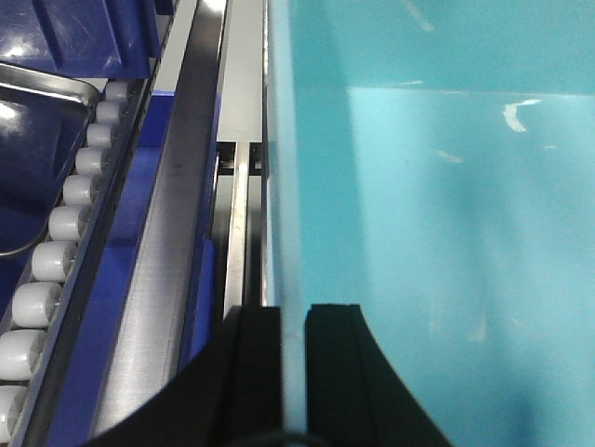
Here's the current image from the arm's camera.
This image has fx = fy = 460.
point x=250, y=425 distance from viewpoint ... 3.0 inches
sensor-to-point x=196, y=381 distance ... 3.2 inches
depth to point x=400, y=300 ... 8.0 inches
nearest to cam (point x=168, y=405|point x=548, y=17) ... Point x=168, y=405
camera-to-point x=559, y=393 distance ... 7.5 inches
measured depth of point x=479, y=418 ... 7.5 inches
